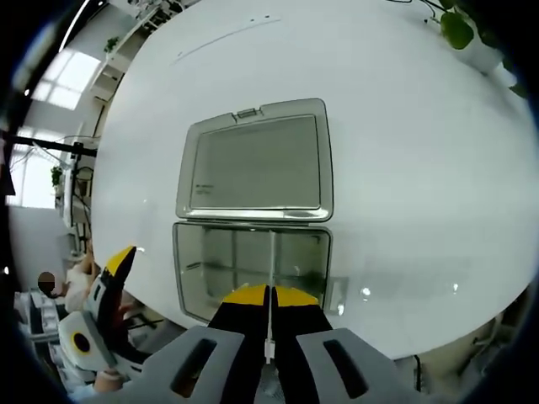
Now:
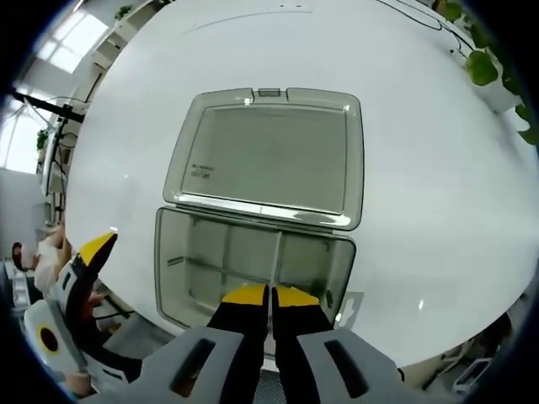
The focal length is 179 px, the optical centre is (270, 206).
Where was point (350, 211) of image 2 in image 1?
[326, 204]
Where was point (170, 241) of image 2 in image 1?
[187, 250]
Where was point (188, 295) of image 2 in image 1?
[207, 294]
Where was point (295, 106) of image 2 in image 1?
[271, 119]
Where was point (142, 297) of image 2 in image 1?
[167, 301]
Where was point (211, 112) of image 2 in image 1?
[206, 137]
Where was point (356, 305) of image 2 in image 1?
[344, 289]
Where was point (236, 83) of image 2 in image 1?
[223, 106]
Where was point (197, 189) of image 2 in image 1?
[202, 204]
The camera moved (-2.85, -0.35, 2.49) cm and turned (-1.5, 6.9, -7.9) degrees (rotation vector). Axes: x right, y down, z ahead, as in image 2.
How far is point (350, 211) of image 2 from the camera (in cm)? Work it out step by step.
Same point in image 1: (326, 204)
Lens distortion: too large to triangulate
Depth ≈ 11.6 cm
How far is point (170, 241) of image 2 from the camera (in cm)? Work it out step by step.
Same point in image 1: (187, 250)
Lens distortion: too large to triangulate
Depth ≈ 14.9 cm
